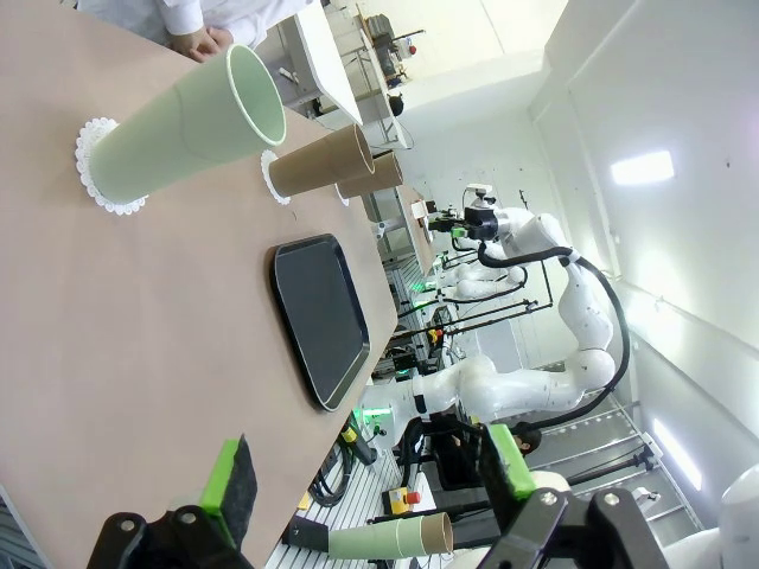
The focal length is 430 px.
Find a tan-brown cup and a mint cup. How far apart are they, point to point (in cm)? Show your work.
Tan-brown cup: at (338, 157), depth ≈ 67.0 cm
Mint cup: at (219, 115), depth ≈ 25.9 cm
Offset across the image ≈ 11.2 cm
Depth offset = 67.0 − 25.9 = 41.1 cm
Straight-line distance = √(offset across the image² + depth offset²) = √(11.2² + 41.1²) = 42.6 cm
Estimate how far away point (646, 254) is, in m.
3.104
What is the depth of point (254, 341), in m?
0.508
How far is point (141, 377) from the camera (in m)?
0.308
